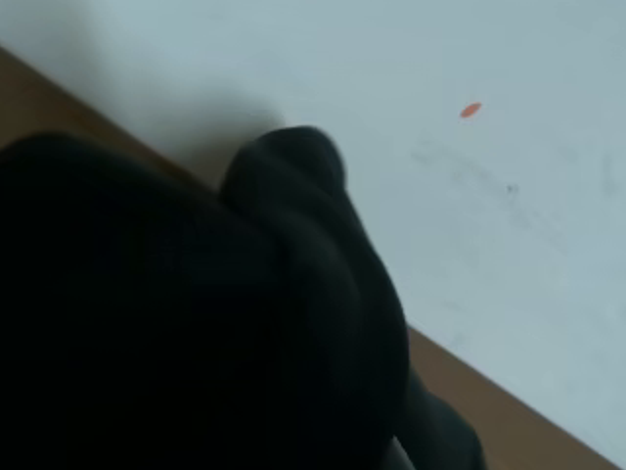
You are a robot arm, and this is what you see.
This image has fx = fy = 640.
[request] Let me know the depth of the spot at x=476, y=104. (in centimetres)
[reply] It's roughly 33.0 centimetres from the lens.
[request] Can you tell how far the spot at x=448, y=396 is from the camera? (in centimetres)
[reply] The depth is 47.5 centimetres.
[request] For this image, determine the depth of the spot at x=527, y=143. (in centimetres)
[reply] Roughly 33.8 centimetres from the viewpoint.
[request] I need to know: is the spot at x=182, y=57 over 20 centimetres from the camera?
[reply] yes
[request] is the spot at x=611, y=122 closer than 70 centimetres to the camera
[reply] yes
